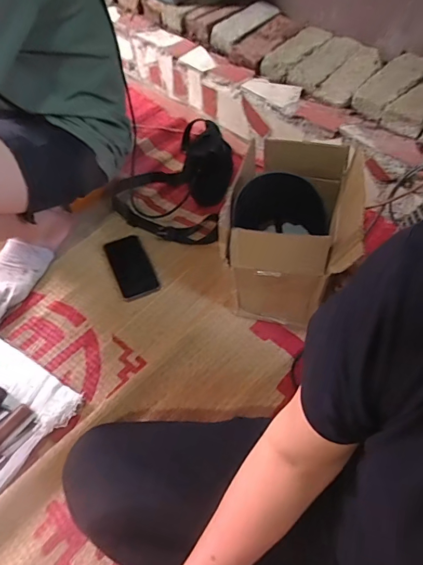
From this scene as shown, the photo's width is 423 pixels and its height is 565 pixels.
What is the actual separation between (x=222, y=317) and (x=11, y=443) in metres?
0.40

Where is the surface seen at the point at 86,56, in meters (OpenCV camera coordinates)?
(-0.203, -0.366, 0.662)

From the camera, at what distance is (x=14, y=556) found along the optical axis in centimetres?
54.6

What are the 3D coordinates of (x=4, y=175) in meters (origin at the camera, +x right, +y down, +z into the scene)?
(-0.301, -0.157, 0.597)

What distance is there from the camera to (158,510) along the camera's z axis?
47.0cm

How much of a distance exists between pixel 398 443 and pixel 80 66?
2.281 ft

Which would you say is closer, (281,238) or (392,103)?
(281,238)

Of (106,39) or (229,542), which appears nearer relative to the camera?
(229,542)

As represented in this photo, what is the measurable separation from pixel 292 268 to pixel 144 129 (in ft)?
2.17

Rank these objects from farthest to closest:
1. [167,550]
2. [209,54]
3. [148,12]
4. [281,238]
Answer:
1. [148,12]
2. [209,54]
3. [281,238]
4. [167,550]

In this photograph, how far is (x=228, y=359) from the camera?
70.8 cm

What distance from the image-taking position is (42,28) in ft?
1.95

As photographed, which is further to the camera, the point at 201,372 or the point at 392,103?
the point at 392,103

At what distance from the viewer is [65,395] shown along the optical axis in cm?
65.8

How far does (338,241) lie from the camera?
625mm

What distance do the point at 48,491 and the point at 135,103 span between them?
3.291 feet

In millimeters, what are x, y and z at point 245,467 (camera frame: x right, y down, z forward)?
(36, 195, 431)

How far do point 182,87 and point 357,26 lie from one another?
1.675 ft

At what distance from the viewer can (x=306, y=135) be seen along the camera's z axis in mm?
901

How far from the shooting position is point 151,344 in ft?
2.39

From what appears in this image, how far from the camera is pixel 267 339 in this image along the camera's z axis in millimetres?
729

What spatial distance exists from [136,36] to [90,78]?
567 mm

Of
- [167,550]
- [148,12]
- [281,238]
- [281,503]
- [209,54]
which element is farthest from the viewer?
[148,12]
